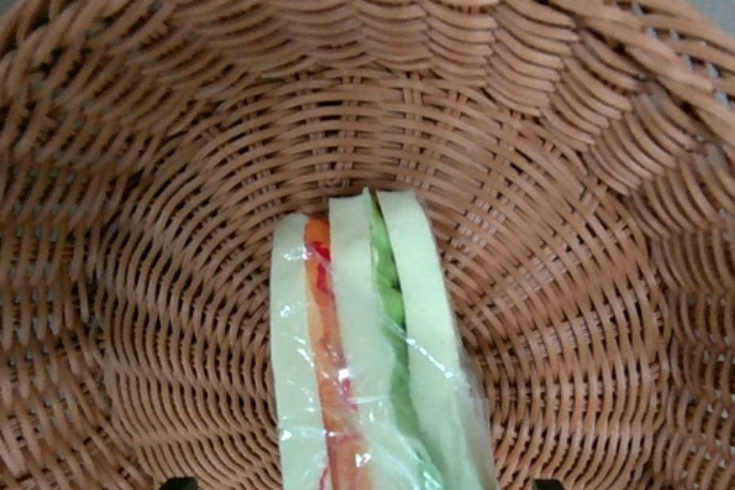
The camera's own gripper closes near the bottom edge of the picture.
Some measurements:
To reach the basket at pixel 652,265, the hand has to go right.
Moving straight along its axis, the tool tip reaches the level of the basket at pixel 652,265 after 3.2 cm.
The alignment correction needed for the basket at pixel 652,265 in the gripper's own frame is 9.1 cm to the right and 6.1 cm up.
